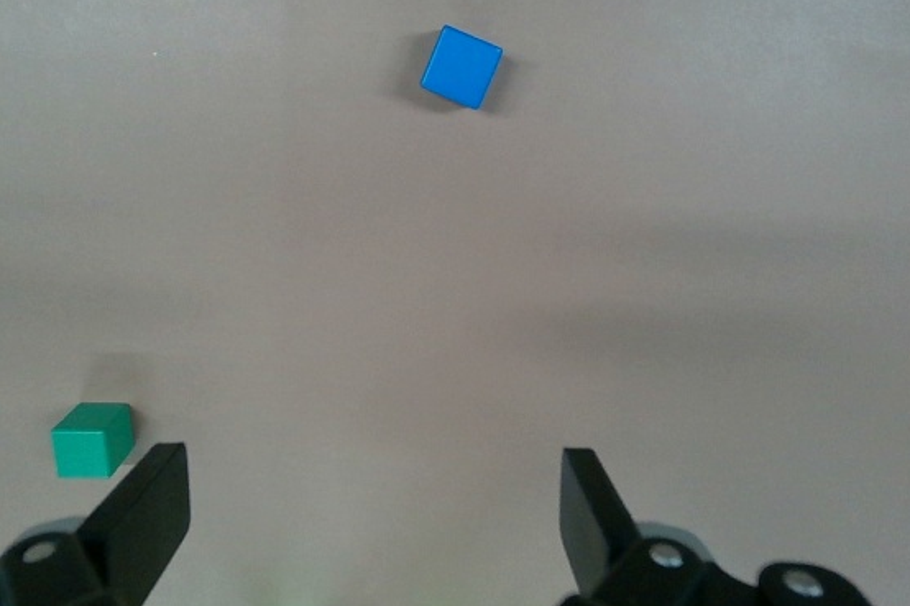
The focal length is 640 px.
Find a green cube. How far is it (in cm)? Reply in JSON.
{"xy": [92, 439], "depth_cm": 56.5}
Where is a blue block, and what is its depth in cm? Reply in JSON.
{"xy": [460, 69], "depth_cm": 48.6}
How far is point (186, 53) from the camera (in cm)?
52.8
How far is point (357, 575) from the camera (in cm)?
66.0
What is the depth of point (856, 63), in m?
0.532
